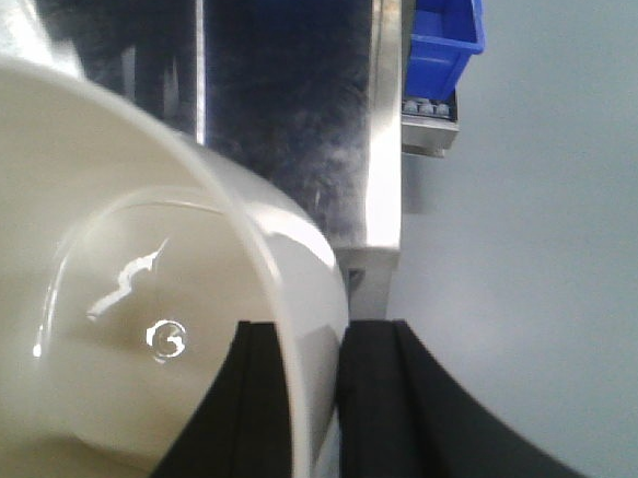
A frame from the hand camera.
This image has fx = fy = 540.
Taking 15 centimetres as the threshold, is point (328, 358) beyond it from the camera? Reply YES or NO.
NO
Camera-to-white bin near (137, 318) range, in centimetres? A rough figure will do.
In this image, the depth of the white bin near (137, 318) is roughly 18 centimetres.
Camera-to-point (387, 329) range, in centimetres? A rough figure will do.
Point (387, 329) lies at roughly 11 centimetres from the camera.
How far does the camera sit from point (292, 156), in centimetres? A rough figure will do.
The camera's distance to point (292, 156) comes out to 36 centimetres.
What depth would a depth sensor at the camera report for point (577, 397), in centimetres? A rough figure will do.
Looking through the camera, point (577, 397) is about 120 centimetres away.
